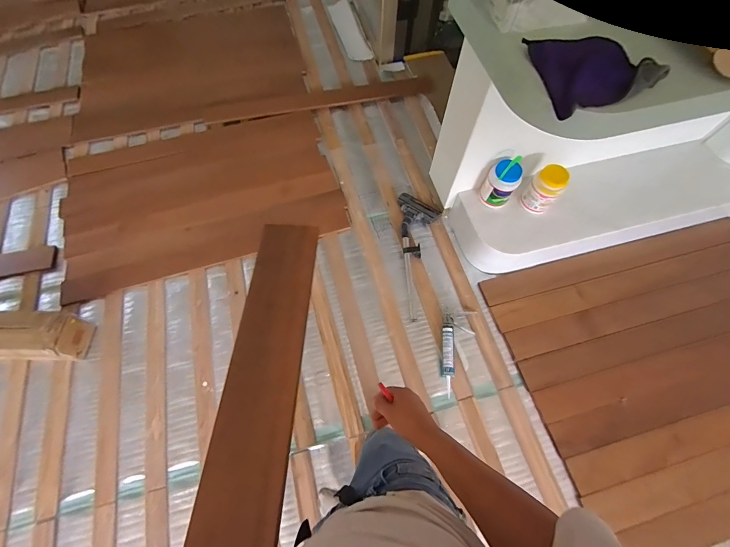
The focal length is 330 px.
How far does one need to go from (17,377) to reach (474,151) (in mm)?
2102

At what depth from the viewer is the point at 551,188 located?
135.2cm

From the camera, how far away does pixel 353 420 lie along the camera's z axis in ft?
4.450

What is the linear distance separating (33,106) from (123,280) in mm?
1280

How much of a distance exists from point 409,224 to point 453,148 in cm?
44.2

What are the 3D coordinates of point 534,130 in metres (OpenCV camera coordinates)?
(0.656, -0.553, 1.272)

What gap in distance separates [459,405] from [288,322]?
3.348ft

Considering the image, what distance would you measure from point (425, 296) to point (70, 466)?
1.579 meters

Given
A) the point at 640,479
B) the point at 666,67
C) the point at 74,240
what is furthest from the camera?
the point at 74,240

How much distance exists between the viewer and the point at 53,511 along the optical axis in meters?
1.196

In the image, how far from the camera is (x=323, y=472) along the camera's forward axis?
1.265 meters

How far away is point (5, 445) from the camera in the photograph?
126.9cm

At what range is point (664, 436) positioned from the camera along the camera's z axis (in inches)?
51.00

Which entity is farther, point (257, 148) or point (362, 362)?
point (257, 148)

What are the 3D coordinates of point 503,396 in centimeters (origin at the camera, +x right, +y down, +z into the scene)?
(59.8, 53.4, 142.0)

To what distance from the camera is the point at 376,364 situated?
1478 mm

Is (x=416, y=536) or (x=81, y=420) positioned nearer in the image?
(x=416, y=536)

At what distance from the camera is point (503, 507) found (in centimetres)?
41.2

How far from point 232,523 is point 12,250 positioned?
2.000m

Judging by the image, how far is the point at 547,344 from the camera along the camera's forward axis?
146.4 centimetres

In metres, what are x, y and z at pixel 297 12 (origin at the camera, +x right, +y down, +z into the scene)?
(-0.457, -1.769, 2.232)

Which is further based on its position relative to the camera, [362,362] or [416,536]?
[362,362]

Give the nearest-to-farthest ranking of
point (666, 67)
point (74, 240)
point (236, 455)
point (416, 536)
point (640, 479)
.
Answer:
point (416, 536) → point (236, 455) → point (666, 67) → point (640, 479) → point (74, 240)
